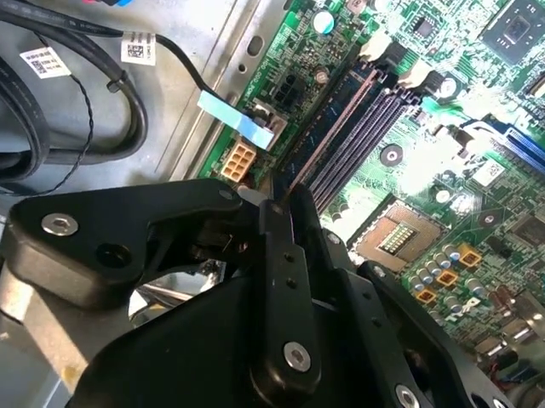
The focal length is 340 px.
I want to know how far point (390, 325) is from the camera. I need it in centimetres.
8.3 cm
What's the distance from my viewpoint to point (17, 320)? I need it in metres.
0.072 m
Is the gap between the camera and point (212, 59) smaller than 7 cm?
No
